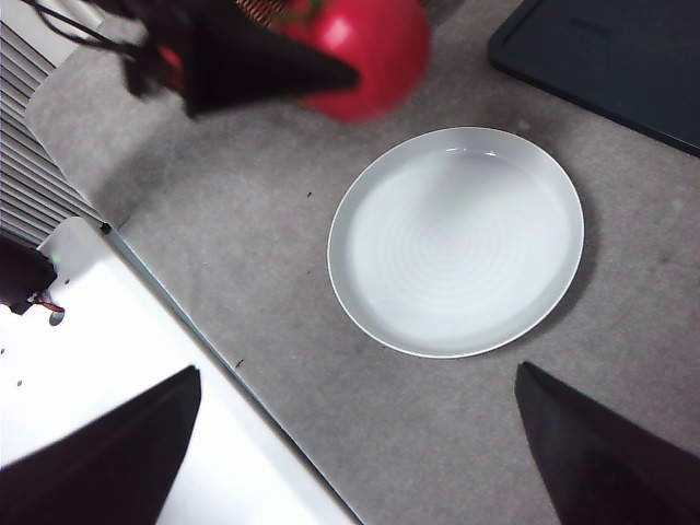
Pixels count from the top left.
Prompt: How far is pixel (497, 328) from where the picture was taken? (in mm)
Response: 334 millimeters.

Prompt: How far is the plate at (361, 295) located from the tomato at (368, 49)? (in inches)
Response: About 7.5 inches.

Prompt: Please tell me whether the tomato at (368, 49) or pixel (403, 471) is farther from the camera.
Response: Pixel (403, 471) is further.

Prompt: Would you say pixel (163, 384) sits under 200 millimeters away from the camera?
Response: Yes.

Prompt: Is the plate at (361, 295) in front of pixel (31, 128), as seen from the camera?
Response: Yes.

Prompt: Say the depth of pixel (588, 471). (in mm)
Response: Maybe 90 millimeters.

